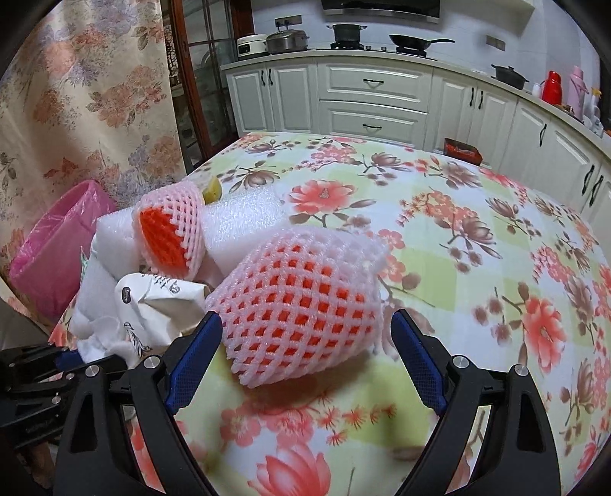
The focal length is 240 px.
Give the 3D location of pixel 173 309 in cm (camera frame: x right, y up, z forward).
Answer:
(-9.5, -4.1, 14.5)

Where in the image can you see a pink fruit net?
(301,305)

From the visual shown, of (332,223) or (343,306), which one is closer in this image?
(343,306)

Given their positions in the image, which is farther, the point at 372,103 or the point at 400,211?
the point at 372,103

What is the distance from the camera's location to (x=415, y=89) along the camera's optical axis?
1.070 meters

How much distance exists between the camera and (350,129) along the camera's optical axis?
1458 millimetres

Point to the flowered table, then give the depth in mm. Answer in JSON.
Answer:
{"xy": [477, 244], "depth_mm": 204}

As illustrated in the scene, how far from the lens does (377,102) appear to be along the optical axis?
1243mm

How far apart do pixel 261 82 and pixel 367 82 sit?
30.36 inches

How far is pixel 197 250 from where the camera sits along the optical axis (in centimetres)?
17.3

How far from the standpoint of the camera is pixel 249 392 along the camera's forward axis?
5.38 inches

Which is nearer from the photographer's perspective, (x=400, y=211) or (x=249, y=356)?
(x=249, y=356)

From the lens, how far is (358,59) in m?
1.065

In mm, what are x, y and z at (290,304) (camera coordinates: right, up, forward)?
(-8, -26, 113)

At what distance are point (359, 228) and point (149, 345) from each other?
0.213 m

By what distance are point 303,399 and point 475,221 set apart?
0.861 feet

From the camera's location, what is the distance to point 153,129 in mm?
467

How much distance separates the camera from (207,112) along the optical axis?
1.648m

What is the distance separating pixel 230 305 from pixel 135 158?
0.579 metres
